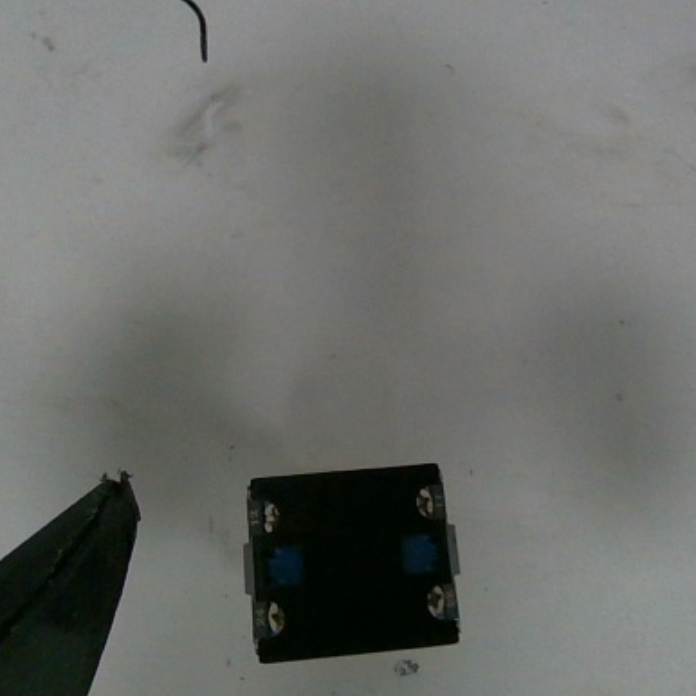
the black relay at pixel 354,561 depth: 116 mm.
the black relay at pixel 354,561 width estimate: 34 mm.
